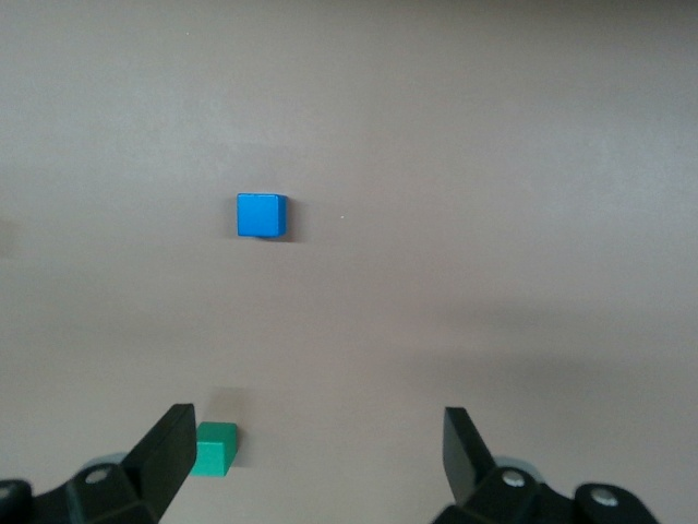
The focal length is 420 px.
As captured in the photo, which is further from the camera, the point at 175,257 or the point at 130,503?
the point at 175,257

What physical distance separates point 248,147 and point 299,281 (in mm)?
181

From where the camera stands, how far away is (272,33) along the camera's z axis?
510mm

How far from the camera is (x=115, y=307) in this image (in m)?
0.56

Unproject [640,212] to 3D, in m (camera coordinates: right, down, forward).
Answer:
(0.367, -0.065, 0.530)

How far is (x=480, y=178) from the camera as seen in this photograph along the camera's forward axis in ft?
1.74

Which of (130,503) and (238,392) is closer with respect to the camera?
(130,503)

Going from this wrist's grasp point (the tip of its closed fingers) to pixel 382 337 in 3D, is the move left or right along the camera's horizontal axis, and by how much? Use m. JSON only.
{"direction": "right", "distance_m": 0.051}

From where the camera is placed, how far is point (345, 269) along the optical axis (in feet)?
1.80

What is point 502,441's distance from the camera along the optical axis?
57.9cm

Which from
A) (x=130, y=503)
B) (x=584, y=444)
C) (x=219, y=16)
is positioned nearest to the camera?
(x=130, y=503)

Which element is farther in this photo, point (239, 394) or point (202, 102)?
point (239, 394)

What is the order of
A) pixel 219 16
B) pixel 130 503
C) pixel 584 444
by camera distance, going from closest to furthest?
pixel 130 503
pixel 219 16
pixel 584 444

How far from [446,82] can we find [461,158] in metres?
0.09

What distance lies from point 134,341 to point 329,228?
1.010 ft

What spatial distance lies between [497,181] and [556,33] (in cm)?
18.7

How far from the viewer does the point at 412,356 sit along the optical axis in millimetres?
564

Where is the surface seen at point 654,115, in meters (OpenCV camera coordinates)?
(0.372, -0.182, 0.513)

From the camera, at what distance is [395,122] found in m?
0.52

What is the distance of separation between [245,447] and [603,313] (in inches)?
20.37

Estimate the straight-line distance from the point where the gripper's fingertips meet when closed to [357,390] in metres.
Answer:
0.42

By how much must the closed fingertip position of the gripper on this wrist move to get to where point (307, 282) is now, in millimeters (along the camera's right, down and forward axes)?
(-48, -36, 389)

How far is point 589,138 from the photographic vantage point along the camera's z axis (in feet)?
1.70

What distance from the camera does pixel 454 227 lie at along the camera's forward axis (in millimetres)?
539

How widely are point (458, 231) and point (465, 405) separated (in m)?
0.24

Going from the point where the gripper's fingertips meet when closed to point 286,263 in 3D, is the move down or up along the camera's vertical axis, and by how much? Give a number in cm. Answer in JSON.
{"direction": "up", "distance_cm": 6.0}

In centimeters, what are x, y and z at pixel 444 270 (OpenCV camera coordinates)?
(12.0, 0.8, 54.7)
